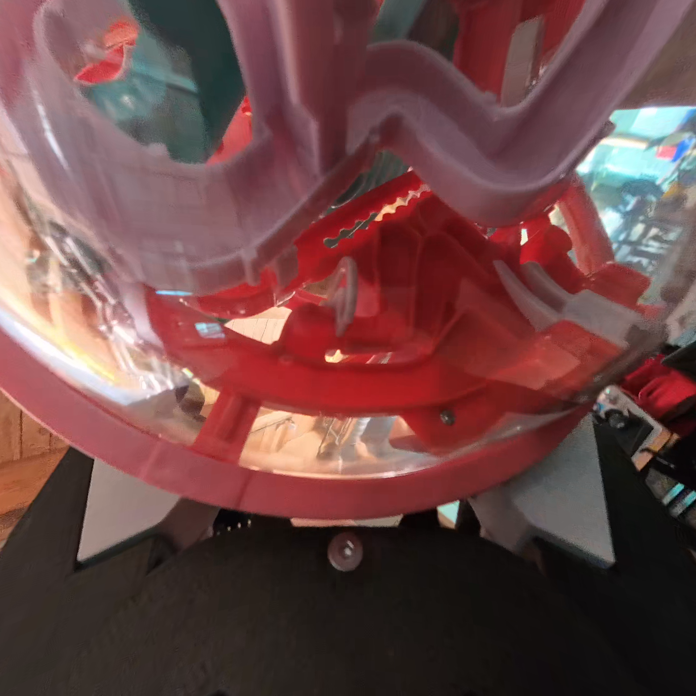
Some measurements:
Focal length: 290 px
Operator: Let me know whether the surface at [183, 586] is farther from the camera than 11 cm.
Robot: No.
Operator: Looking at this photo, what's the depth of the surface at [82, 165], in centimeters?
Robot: 4.1
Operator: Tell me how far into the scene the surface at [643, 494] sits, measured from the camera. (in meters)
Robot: 0.061
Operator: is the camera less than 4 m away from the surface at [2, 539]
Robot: Yes.
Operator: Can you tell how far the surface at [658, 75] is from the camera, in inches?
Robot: 3.7
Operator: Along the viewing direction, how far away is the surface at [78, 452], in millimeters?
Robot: 70
